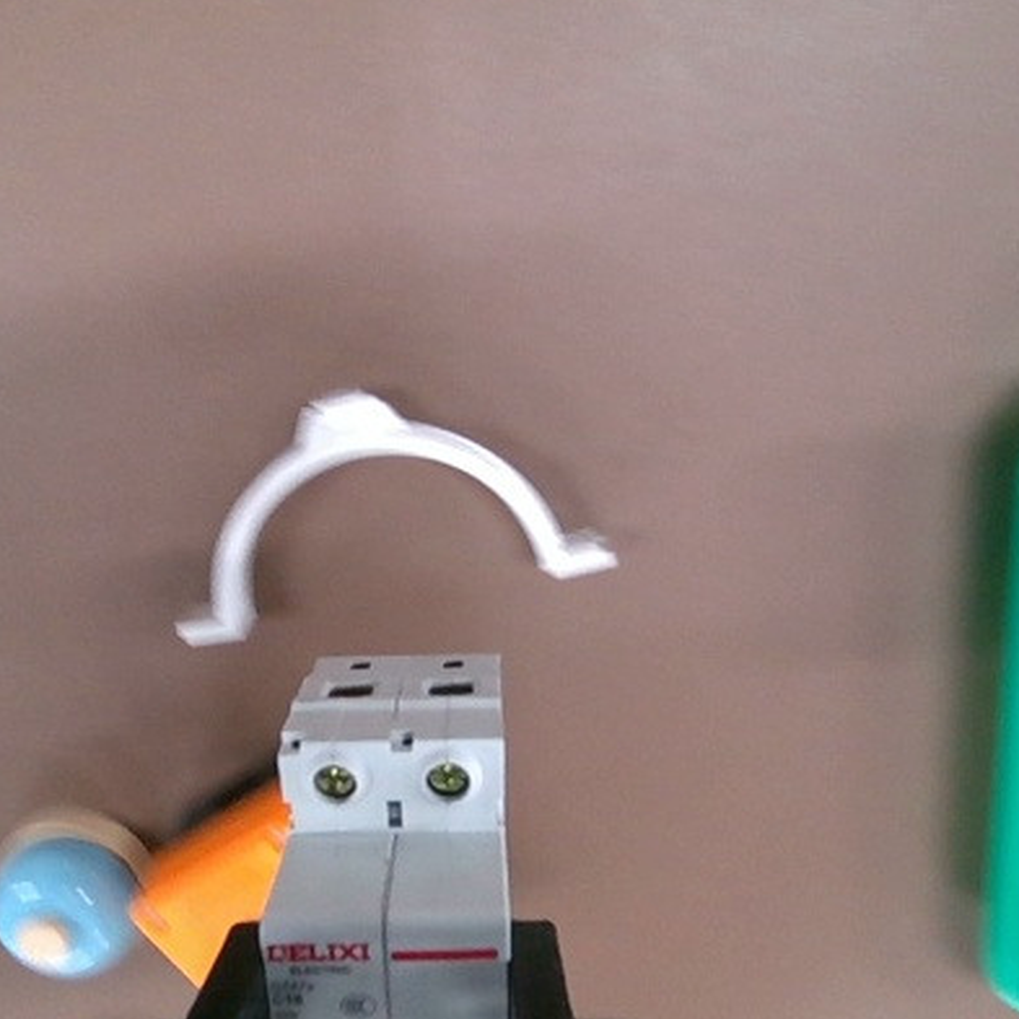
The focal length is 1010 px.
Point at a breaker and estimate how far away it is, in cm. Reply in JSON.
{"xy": [385, 926], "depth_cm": 14.2}
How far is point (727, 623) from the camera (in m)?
0.366
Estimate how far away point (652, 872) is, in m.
0.409
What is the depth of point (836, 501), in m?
0.346
